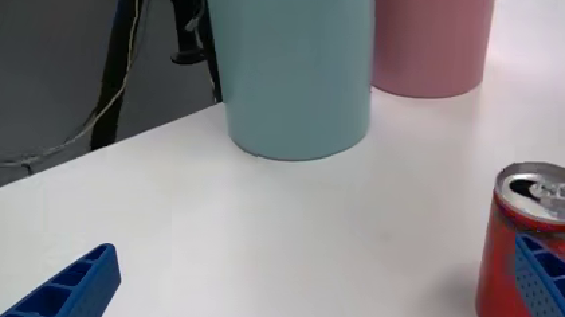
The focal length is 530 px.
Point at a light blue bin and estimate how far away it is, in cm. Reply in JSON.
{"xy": [291, 0], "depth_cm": 41.4}
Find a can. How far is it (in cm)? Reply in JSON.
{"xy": [560, 208], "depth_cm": 27.3}
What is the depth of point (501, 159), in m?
0.488
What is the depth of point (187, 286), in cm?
36.9
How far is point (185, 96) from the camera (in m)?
2.460
